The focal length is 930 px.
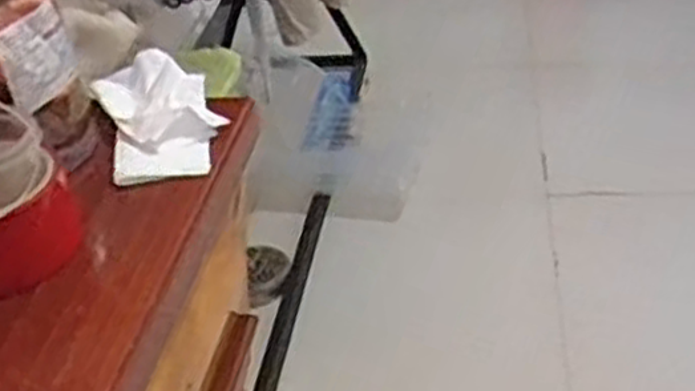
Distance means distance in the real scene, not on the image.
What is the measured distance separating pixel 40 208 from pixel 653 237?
4.657 feet

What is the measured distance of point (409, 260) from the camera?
5.703 feet

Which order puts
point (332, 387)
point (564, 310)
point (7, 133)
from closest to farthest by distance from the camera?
1. point (7, 133)
2. point (332, 387)
3. point (564, 310)

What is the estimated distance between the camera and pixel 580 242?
1.727 metres

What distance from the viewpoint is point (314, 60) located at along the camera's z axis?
2258mm

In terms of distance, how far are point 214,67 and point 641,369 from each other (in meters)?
0.844

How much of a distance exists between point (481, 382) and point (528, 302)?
22.6 cm

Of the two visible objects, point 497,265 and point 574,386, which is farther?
point 497,265

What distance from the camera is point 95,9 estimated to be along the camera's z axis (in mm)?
1102

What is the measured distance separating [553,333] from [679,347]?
228 millimetres

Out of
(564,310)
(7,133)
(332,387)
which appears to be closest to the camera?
(7,133)

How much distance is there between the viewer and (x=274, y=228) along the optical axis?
175.5cm

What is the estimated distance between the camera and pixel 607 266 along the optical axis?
66.51 inches

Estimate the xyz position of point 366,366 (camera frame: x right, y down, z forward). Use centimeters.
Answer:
(3.0, 26.6, 145.3)

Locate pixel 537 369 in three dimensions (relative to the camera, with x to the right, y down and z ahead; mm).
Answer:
(303, 277, 1468)

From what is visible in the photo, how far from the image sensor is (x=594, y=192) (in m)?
1.800

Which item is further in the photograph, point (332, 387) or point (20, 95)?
point (332, 387)

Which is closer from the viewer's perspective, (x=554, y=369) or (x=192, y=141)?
(x=192, y=141)

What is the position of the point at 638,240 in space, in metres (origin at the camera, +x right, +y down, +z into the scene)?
(0.554, 0.085, 1.730)

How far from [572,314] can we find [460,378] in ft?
0.881

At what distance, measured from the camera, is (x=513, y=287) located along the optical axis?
5.341ft

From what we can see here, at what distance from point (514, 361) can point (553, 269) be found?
26.2 cm

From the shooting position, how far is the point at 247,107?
65.6cm
